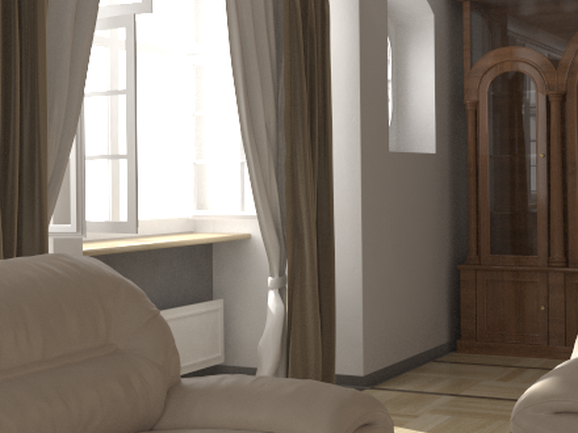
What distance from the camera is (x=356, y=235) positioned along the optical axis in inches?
243

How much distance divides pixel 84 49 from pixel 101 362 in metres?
1.62

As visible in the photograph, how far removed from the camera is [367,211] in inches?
245

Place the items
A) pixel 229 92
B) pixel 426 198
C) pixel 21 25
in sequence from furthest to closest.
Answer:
pixel 426 198 > pixel 229 92 > pixel 21 25

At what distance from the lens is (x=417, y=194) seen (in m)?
6.92

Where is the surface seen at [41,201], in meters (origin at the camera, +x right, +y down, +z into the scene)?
(-0.82, -0.05, 3.80)

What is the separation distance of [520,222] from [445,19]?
4.47ft

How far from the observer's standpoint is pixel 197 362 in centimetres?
616

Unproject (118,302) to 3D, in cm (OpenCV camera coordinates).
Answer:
(-46, 23, 310)

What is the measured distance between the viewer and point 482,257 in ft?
24.1

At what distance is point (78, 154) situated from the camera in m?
4.47

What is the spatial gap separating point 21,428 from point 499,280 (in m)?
5.09

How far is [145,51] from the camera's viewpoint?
20.0 feet

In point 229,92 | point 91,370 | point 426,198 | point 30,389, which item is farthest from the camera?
point 426,198

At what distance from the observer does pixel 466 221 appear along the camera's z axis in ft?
25.6

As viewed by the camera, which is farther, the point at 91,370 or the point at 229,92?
the point at 229,92

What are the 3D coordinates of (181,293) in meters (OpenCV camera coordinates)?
(-0.58, 0.41, 6.24)

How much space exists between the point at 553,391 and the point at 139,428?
112 cm

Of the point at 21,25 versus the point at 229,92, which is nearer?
the point at 21,25

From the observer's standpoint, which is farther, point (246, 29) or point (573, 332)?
point (573, 332)

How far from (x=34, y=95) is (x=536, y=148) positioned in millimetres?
4125

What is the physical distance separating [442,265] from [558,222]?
2.47 feet

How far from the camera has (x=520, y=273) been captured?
7211mm
